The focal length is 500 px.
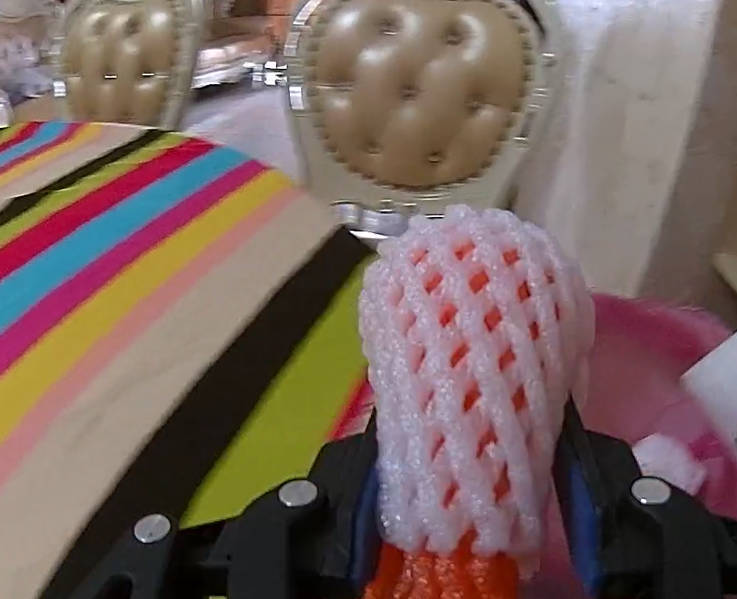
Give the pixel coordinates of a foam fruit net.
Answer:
[470,392]

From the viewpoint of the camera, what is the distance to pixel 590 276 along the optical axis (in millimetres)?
602

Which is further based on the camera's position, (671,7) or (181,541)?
(671,7)

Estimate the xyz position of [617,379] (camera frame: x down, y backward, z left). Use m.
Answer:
(0.057, -0.308, -0.168)

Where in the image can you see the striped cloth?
(33,295)

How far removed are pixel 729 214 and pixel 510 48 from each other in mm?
581

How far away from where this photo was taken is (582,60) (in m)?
0.74

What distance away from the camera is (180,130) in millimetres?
1145

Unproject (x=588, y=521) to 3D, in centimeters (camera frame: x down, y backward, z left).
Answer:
(3.6, -6.8, -3.3)

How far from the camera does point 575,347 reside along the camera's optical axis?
0.10 meters

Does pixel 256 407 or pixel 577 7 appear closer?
pixel 256 407

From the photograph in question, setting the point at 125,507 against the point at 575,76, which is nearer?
the point at 125,507

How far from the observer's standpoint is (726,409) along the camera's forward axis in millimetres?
165

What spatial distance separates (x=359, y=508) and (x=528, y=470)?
0.03 metres

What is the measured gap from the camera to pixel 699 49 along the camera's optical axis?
1.042 feet

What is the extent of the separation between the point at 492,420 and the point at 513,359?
0.043 feet

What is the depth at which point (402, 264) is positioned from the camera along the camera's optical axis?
0.369 ft

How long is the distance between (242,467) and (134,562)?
16.7 cm

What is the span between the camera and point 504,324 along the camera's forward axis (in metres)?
0.10
